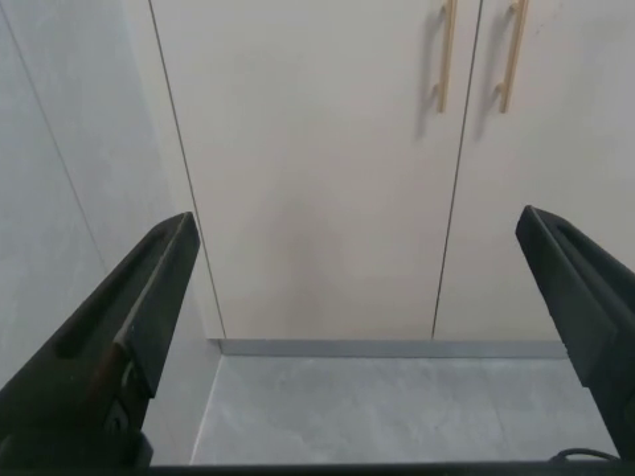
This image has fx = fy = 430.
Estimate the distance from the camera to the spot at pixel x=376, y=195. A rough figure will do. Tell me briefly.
Looks like 635 millimeters.

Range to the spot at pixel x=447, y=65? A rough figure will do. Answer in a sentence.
Its depth is about 509 millimeters.

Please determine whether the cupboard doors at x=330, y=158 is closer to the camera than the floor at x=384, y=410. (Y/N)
Y

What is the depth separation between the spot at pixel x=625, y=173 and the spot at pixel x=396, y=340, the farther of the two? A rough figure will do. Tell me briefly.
By about 249 millimeters.

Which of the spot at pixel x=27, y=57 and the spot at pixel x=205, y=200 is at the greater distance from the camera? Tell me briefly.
Farther: the spot at pixel x=205, y=200

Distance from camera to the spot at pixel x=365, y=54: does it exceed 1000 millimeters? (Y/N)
N

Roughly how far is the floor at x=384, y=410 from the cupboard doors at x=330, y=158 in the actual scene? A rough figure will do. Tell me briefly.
~482 millimeters

